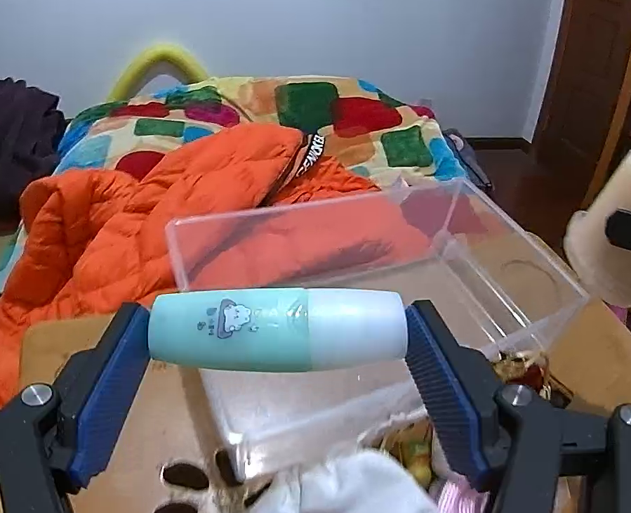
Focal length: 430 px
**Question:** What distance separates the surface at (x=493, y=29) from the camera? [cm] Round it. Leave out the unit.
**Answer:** 195

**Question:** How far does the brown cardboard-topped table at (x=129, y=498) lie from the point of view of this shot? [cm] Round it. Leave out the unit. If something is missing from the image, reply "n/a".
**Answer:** 20

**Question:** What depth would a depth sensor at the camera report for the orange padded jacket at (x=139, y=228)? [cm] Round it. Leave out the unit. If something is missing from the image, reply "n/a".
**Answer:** 40

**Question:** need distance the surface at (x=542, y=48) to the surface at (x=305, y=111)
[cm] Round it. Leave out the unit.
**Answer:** 202

